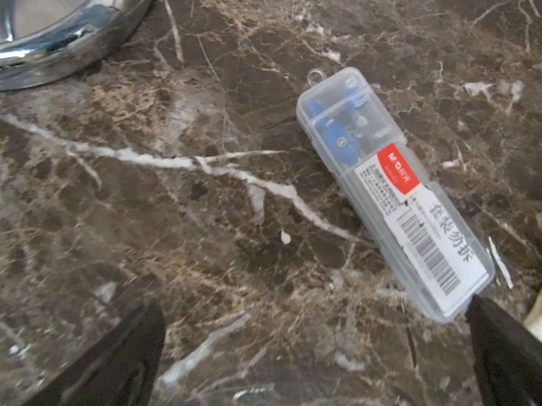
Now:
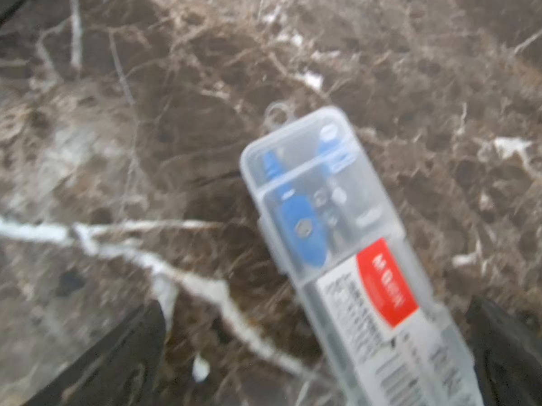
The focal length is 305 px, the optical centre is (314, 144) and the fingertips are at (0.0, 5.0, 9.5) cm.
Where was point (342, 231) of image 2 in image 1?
[366, 141]
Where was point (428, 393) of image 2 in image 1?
[431, 230]
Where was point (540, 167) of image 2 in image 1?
[499, 100]
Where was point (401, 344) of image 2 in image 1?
[411, 203]
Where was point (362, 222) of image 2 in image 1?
[379, 135]
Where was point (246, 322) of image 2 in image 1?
[310, 209]
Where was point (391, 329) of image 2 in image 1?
[404, 195]
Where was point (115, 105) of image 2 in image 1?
[208, 82]
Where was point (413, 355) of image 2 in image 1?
[419, 210]
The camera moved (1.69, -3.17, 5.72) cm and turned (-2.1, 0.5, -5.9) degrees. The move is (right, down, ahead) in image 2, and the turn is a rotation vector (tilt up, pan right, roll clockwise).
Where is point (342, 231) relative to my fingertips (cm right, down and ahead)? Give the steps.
Match in image 1: (366, 141)
Lens distortion: small
With the camera's turn undone = (366, 141) rotated by (2.1, -0.5, 5.9) degrees = (364, 135)
Parallax in y = 135 - 231 = -96 px
Pixels from centre = 135 - 144 = -9 px
Depth = (focal length * move down - pixels from centre * move ahead) / parallax = (305 * (-3.17) - (-9) * 5.72) / (-96) = (-966.85 - (-51.48)) / (-96) = -915.37 / (-96) = 9.5 cm
Right of the camera ≈ 0.9 cm
Down from the camera ≈ 2.5 cm
From the fingertips = (right, down, depth) - fingertips = (0.9, 2.5, 9.5) - (0.0, 5.0, 9.5) = (0.9, -2.5, 0.0) cm
Between the fingers? no
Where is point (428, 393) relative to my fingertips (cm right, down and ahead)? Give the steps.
Match in image 1: (431, 230)
Lens distortion: small
With the camera's turn undone = (431, 230) rotated by (2.1, -0.5, 5.9) degrees = (418, 229)
Parallax in y = 229 - 393 = -164 px
Pixels from centre = 229 - 144 = 85 px
Depth = (focal length * move down - pixels from centre * move ahead) / parallax = (305 * (-3.17) - 85 * 5.72) / (-164) = (-966.85 - 486.2) / (-164) = -1453.05 / (-164) = 8.9 cm
Right of the camera ≈ 3.3 cm
Down from the camera ≈ 6.8 cm
From the fingertips = (right, down, depth) - fingertips = (3.3, 6.8, 8.9) - (0.0, 5.0, 9.5) = (3.3, 1.8, -0.6) cm
Between the fingers? maybe
